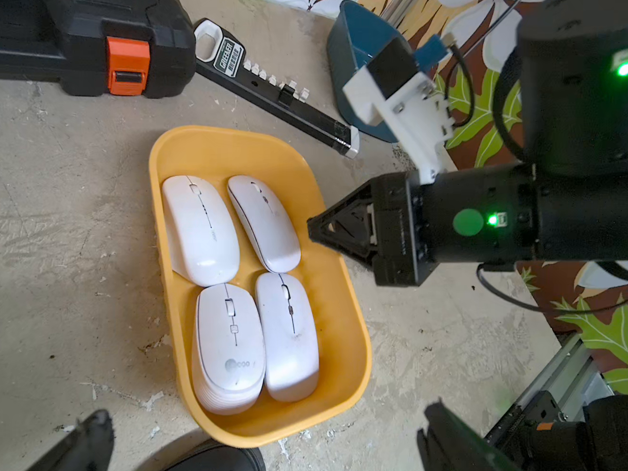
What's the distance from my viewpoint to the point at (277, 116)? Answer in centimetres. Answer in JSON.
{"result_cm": 44.8}

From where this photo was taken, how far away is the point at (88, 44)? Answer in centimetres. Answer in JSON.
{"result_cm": 25.5}

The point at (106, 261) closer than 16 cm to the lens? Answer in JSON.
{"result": false}

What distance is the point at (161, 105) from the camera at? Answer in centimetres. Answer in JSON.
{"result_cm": 35.0}

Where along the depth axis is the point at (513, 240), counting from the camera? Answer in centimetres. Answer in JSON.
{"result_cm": 19.2}

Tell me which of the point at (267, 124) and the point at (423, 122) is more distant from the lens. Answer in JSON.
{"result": "point at (267, 124)"}

